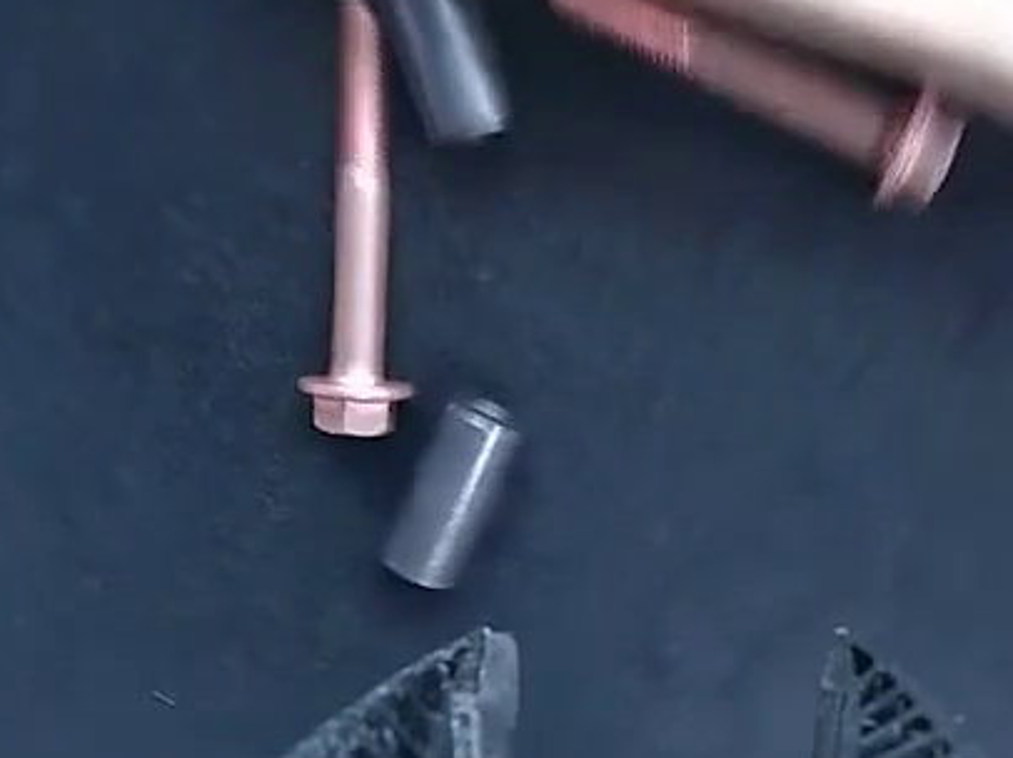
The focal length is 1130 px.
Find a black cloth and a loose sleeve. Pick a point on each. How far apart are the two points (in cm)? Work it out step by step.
Black cloth: at (824, 365), depth ~ 22.2 cm
Loose sleeve: at (450, 492), depth ~ 21.8 cm
Difference in the image plane ~ 7.7 cm
Depth difference = 22.2 - 21.8 = 0.4 cm
Distance = sqrt(difference in the image plane**2 + depth difference**2) = sqrt(7.7**2 + 0.4**2) = 7.7 cm
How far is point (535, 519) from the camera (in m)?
0.234
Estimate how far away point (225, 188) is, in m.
0.216
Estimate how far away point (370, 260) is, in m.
0.215
